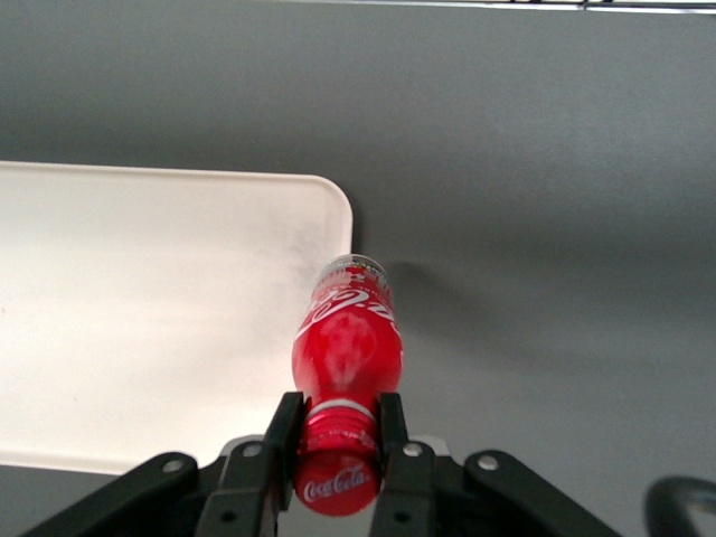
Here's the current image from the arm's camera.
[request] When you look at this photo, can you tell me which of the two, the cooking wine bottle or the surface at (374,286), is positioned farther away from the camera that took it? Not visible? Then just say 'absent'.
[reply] absent
[request] Point to the coke bottle, then give the depth in m. Not visible? Then just say 'absent'.
[reply] (346,341), 0.164 meters
[request] How far does the surface at (397,267) sit from the surface at (189,227)?
[reply] About 0.176 meters
